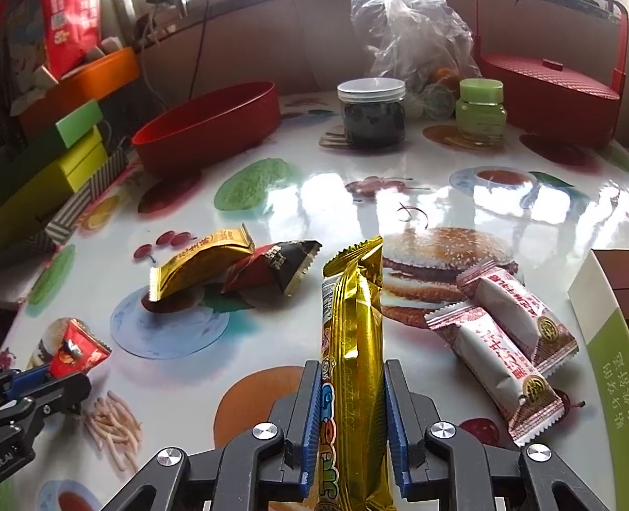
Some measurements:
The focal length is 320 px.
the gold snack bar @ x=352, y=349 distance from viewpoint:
0.109 m
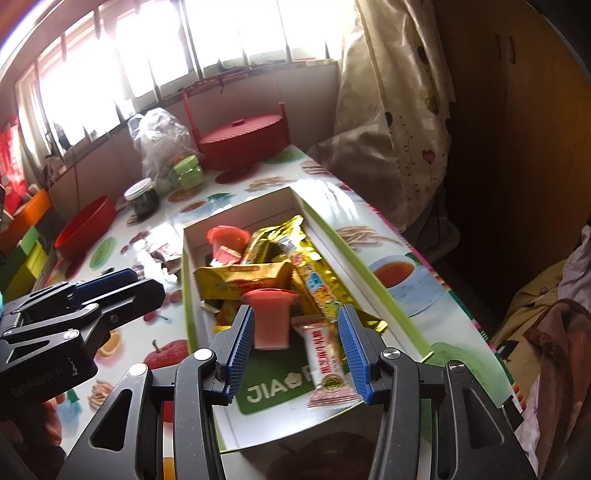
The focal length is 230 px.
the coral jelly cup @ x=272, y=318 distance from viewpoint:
0.158 m
